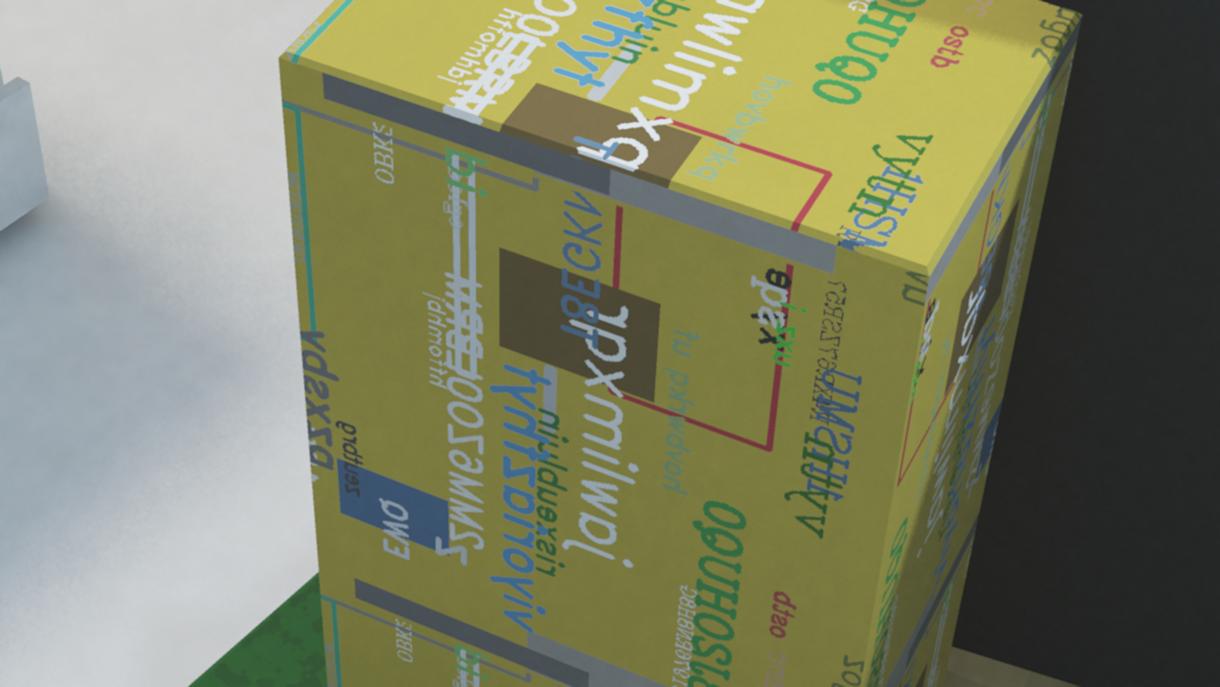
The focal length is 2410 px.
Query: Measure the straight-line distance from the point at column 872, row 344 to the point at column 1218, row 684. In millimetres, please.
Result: Roughly 168 millimetres
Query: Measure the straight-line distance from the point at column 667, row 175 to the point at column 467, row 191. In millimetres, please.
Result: Roughly 31 millimetres
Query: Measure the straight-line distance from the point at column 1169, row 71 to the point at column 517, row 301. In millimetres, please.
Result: Roughly 106 millimetres
